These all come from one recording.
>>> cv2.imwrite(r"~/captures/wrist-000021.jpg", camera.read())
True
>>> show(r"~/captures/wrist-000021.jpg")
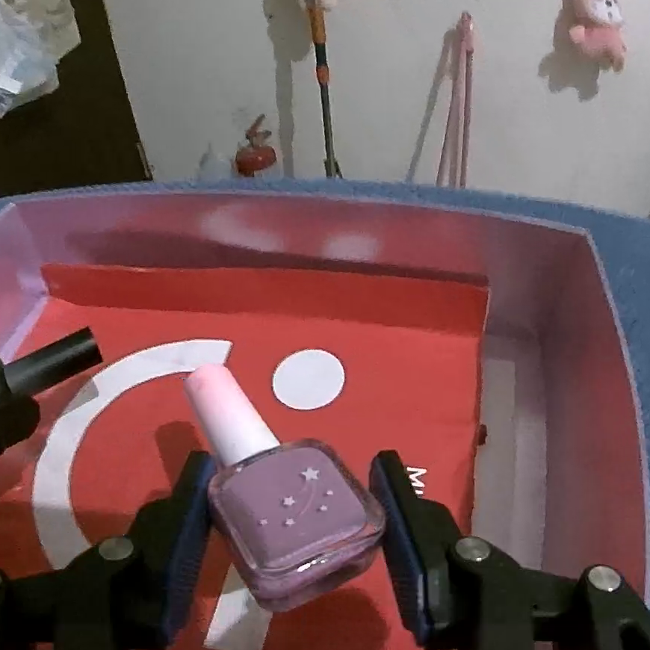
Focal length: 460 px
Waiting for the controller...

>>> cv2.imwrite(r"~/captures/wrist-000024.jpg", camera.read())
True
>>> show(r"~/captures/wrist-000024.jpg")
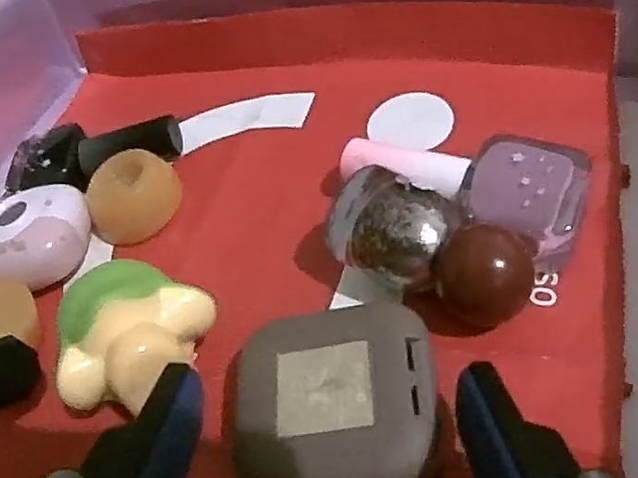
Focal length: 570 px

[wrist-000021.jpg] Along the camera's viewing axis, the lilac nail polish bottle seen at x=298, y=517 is 9.7cm out.
